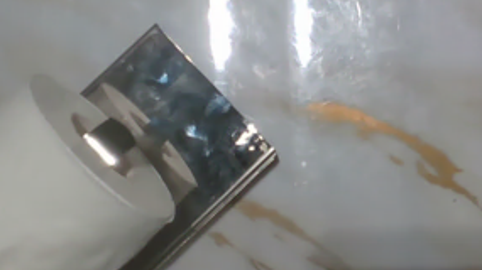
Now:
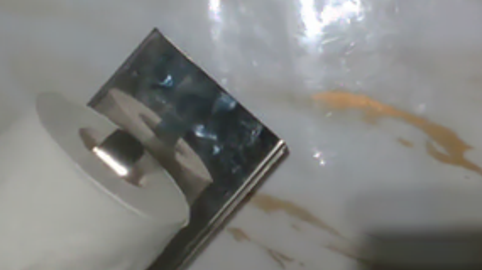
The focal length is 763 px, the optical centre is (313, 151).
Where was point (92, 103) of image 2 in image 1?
[84, 93]
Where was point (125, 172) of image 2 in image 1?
[114, 162]
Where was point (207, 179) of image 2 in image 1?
[192, 183]
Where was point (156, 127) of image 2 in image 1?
[145, 126]
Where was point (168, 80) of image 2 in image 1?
[163, 77]
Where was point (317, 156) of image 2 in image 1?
[306, 166]
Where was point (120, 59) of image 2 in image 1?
[117, 53]
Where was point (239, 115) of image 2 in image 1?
[232, 118]
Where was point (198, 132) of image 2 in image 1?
[189, 132]
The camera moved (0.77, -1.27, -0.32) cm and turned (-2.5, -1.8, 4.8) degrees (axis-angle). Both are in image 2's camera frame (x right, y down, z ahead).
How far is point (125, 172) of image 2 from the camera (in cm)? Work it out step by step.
Same point in image 1: (114, 162)
Lens distortion: small
Corrected for the turn = (114, 162) rotated by (2.5, 1.8, -4.8) degrees = (140, 144)
Parallax in y = 144 - 172 = -28 px
Pixels from centre = 144 - 151 = -7 px
Depth = (focal length · move down - pixels from centre · move ahead) / parallax = (763 · (-1.27) - (-7) · (-0.32)) / (-28) = (-969.01 - 2.24) / (-28) = -971.25 / (-28) = 34.7 cm
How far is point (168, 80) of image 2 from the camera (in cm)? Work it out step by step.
Same point in image 1: (163, 77)
Lens distortion: small
Corrected for the turn = (163, 77) rotated by (2.5, 1.8, -4.8) degrees = (180, 56)
Parallax in y = 56 - 80 = -24 px
Pixels from centre = 56 - 151 = -95 px
Depth = (focal length · move down - pixels from centre · move ahead) / parallax = (763 · (-1.27) - (-95) · (-0.32)) / (-24) = (-969.01 - 30.4) / (-24) = -999.41 / (-24) = 41.6 cm
